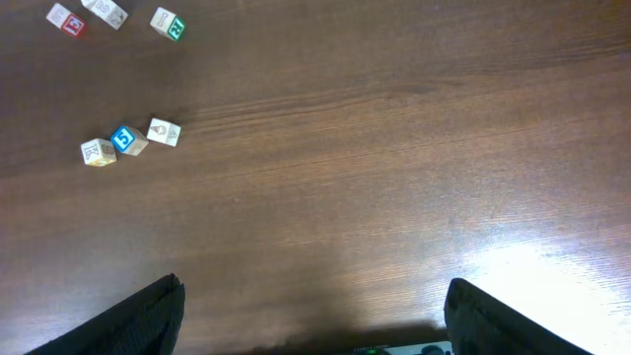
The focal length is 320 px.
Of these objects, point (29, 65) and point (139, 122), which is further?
point (29, 65)

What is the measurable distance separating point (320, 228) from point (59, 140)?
434 millimetres

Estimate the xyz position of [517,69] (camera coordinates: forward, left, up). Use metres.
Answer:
(0.425, -0.274, 0.144)

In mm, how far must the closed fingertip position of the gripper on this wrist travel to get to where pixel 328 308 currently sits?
363

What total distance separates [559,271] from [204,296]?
0.468 meters

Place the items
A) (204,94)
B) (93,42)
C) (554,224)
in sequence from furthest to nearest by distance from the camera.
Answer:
(93,42) > (204,94) > (554,224)

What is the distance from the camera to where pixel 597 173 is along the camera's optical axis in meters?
0.402

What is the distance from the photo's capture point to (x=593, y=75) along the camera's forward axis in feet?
1.354

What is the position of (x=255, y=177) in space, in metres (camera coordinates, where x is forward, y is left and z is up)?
(0.456, 0.081, 0.000)

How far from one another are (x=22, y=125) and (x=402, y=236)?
61.5cm

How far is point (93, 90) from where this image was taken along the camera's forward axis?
50.0cm

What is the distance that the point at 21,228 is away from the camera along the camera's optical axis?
19.45 inches

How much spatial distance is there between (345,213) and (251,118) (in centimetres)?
19.0

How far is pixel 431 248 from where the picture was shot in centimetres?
41.9

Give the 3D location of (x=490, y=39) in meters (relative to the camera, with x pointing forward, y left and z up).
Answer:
(0.433, -0.243, 0.187)

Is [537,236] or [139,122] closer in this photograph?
[537,236]

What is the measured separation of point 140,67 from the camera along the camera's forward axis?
0.493 metres

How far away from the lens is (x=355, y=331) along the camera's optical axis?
1.384ft

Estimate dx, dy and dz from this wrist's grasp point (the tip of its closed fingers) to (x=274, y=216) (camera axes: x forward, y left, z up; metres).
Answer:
(0.353, 0.053, -0.021)

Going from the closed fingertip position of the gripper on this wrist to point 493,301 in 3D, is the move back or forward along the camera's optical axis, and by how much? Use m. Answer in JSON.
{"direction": "back", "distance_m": 0.018}

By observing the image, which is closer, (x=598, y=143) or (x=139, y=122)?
(x=598, y=143)

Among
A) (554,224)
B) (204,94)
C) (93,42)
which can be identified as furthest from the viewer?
(93,42)

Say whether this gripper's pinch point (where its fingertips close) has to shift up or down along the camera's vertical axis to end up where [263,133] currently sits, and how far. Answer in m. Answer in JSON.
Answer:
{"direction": "up", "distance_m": 0.097}

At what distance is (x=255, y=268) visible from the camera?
445mm

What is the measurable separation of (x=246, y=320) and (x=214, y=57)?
0.385 meters

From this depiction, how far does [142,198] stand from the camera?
0.474 meters

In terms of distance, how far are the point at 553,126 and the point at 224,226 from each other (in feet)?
1.516
